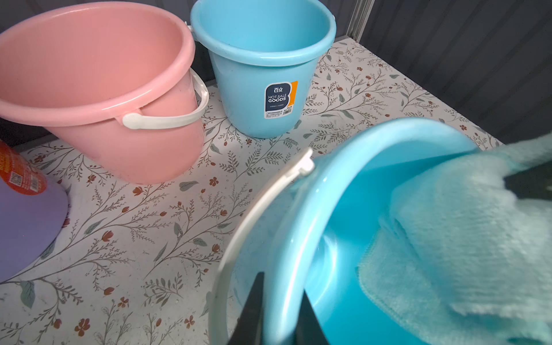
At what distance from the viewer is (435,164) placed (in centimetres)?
12.3

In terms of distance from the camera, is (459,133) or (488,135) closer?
(459,133)

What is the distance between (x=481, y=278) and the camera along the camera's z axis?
0.245 ft

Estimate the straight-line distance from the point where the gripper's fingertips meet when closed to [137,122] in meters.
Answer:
0.195

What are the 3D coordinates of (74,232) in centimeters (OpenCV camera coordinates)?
(-30.5, 8.6, 29.2)

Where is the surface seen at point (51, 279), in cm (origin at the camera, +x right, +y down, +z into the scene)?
(-30.4, 13.6, 26.1)

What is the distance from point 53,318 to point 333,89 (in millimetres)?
628

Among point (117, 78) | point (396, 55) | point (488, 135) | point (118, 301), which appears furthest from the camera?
point (396, 55)

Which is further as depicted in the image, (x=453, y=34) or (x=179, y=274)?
(x=453, y=34)

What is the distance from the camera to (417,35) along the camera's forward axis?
55.0 cm

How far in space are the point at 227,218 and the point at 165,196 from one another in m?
0.114

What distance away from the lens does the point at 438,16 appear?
49.4cm

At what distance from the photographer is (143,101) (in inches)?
7.60

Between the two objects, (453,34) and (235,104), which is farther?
(453,34)

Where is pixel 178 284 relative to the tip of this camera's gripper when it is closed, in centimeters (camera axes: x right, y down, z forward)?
(-13.5, 9.5, 17.3)

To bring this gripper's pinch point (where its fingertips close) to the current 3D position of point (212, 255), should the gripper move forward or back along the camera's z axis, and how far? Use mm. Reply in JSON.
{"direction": "forward", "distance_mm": 194}

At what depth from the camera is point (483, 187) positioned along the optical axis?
0.277 ft

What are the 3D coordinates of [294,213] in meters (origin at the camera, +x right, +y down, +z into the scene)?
(0.007, 0.014, 0.071)

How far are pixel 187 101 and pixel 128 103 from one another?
0.082m

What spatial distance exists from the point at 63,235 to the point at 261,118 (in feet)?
1.137

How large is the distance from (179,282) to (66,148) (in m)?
0.331

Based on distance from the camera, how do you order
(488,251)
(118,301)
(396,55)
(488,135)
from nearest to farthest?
(488,251)
(118,301)
(488,135)
(396,55)

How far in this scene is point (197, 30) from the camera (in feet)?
0.827

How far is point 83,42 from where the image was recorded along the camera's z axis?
26.9cm

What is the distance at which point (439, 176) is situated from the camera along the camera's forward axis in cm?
10.2

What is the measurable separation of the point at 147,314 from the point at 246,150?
27.6 cm

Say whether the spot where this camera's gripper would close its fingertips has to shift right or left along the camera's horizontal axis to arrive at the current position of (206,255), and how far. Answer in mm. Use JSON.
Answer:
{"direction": "left", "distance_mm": 104}
